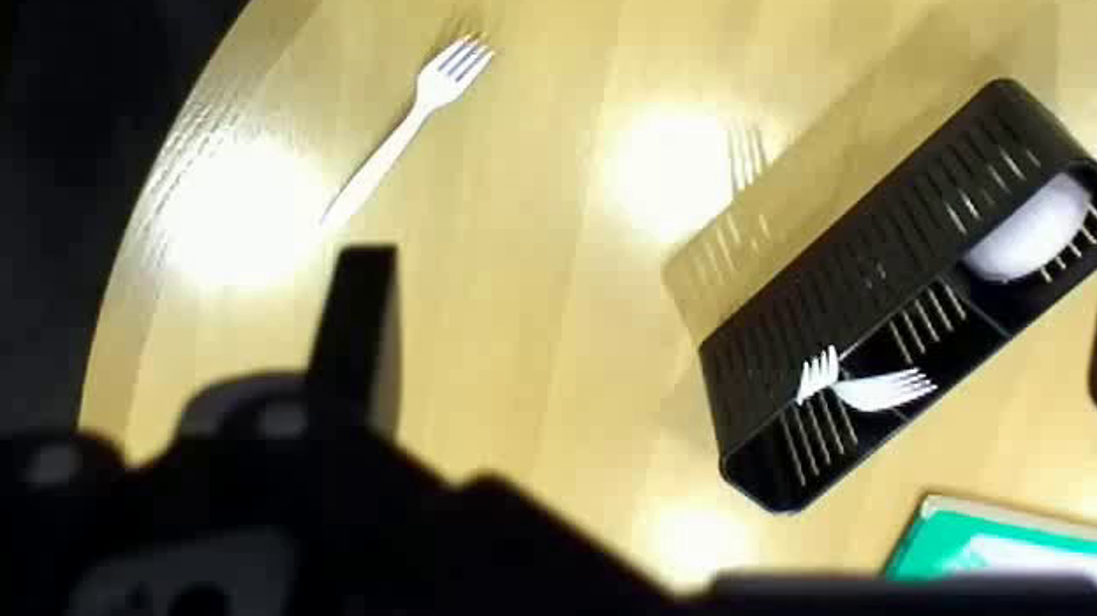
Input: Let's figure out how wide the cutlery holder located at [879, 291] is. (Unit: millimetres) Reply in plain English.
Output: The true width of the cutlery holder located at [879, 291] is 112 mm.
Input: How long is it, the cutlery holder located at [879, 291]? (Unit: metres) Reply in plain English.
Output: The actual length of the cutlery holder located at [879, 291] is close to 0.263 m.
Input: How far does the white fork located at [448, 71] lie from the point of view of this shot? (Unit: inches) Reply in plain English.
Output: The depth of the white fork located at [448, 71] is 28.3 in.
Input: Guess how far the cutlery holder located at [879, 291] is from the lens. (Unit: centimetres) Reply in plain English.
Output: The estimated depth of the cutlery holder located at [879, 291] from the camera is 69.0 cm.
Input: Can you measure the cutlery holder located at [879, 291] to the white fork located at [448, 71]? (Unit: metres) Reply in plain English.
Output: The straight-line distance between the cutlery holder located at [879, 291] and the white fork located at [448, 71] is 0.262 m.
